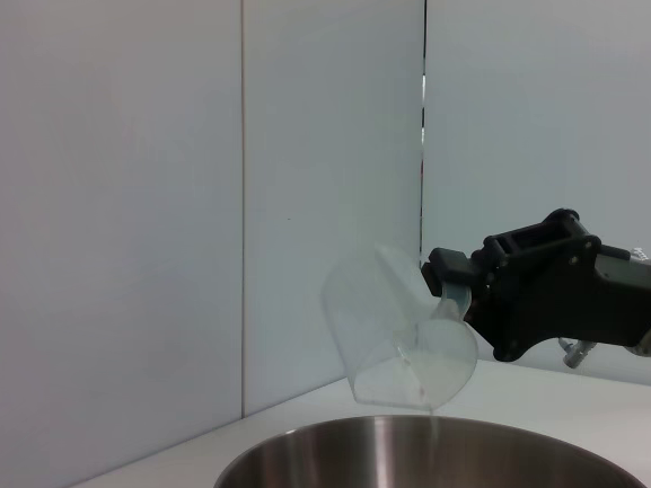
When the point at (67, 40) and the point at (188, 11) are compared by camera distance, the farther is the point at (188, 11).
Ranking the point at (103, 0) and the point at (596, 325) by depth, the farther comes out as the point at (103, 0).
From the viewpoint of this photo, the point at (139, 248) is 59.8 centimetres away.
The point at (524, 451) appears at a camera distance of 42.0 centimetres.
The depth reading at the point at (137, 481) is 56.3 centimetres.
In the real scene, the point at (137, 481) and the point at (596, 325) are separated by 37.9 centimetres, point to point.
